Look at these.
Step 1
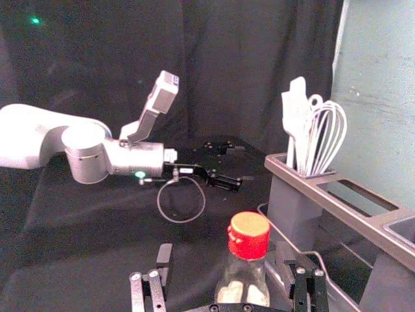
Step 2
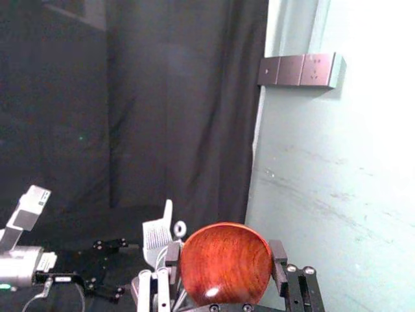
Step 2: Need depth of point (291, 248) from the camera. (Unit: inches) 32.1
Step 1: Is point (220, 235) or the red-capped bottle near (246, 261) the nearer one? red-capped bottle near (246, 261)
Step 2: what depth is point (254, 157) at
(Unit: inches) 37.0
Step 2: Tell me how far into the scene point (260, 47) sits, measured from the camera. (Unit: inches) 33.3
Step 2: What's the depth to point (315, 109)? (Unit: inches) 29.0
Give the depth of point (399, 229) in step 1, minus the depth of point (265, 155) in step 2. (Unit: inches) -27.1
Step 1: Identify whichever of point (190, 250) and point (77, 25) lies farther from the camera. point (77, 25)
